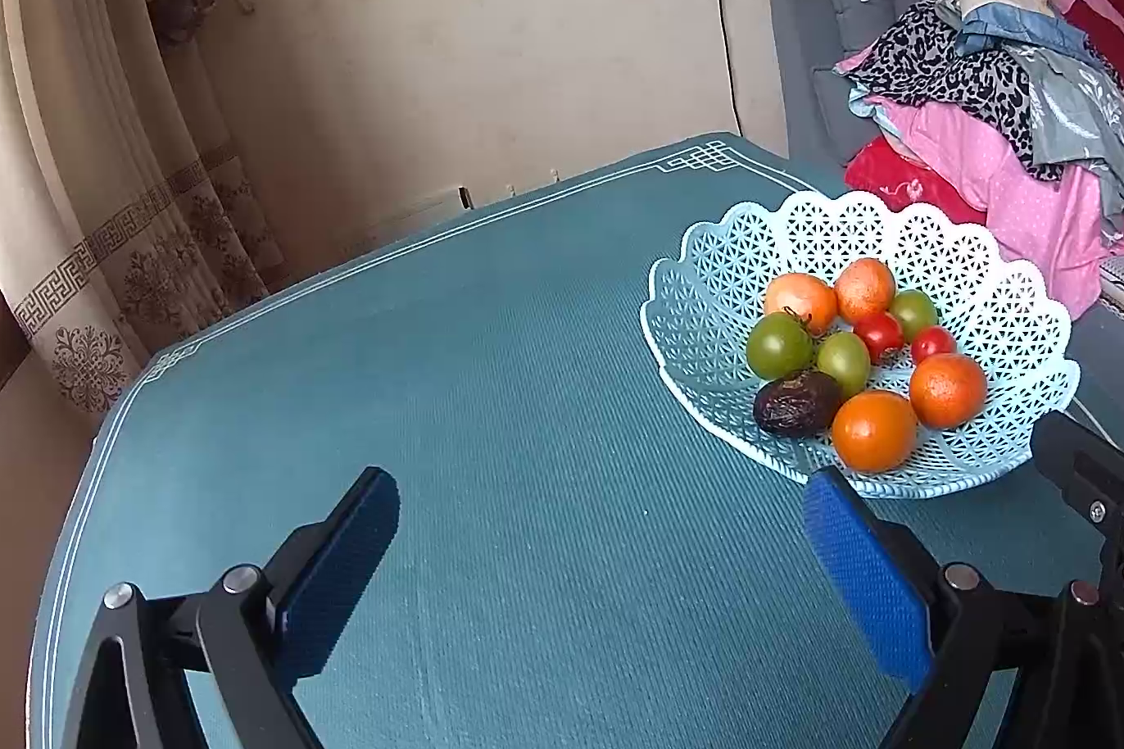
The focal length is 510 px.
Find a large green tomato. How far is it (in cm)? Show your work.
Location: (777, 343)
Edges: (747, 361), (806, 331)
Size in pixels = sqrt((806 - 747)^2 + (361 - 331)^2) = 66 px
True size ≈ 3.3 cm
Depth = focal length * true size / size in pixels = 510 * 3.3 / 66 = 25.5 cm
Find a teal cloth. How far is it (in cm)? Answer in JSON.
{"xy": [604, 598], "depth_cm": 18.9}
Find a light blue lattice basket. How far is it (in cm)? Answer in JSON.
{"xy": [700, 314], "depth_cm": 26.5}
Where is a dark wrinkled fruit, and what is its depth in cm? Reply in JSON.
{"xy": [799, 406], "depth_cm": 20.1}
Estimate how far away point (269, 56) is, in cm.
101.6
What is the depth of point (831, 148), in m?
1.454
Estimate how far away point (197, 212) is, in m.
0.824
